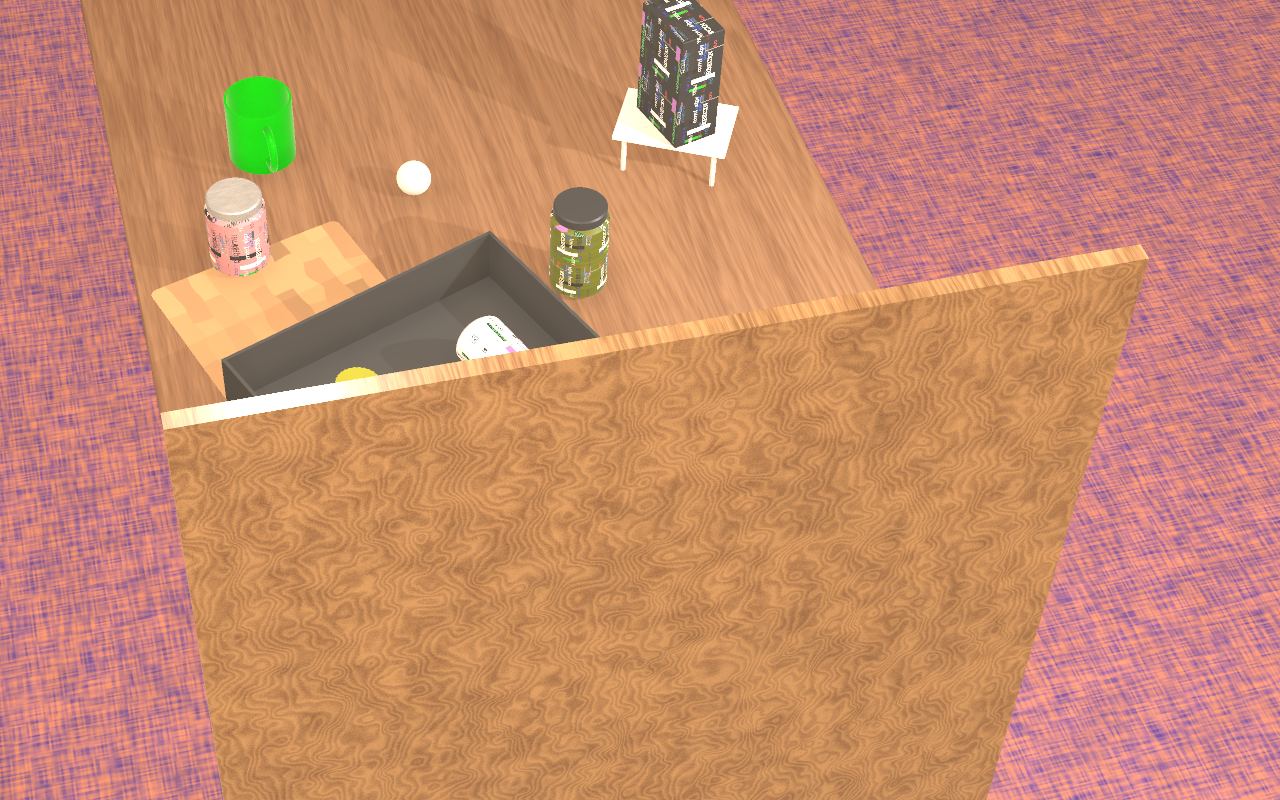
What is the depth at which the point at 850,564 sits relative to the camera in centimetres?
231.1

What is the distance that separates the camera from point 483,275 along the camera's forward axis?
2759 millimetres

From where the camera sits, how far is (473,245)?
2709 millimetres

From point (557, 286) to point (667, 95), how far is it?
29.4 cm

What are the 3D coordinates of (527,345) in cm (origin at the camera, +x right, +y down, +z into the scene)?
(-13.7, -6.6, 268.9)

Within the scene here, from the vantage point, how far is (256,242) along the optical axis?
2.714 m

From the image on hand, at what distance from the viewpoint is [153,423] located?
3.771m

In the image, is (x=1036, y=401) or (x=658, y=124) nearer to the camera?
(x=1036, y=401)

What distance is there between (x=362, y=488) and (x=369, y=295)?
0.673 metres

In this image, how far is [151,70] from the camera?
301.3cm

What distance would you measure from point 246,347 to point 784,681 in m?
0.731

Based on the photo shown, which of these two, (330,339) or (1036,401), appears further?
(330,339)

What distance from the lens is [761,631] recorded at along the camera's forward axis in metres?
2.354

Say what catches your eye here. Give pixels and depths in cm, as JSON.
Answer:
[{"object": "mug", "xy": [260, 125], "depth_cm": 282.1}, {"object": "box", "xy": [680, 69], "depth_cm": 276.6}]

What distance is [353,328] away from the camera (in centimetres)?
266.1

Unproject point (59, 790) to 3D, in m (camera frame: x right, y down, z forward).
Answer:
(-0.860, 0.578, 3.271)

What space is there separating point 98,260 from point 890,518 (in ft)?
7.190
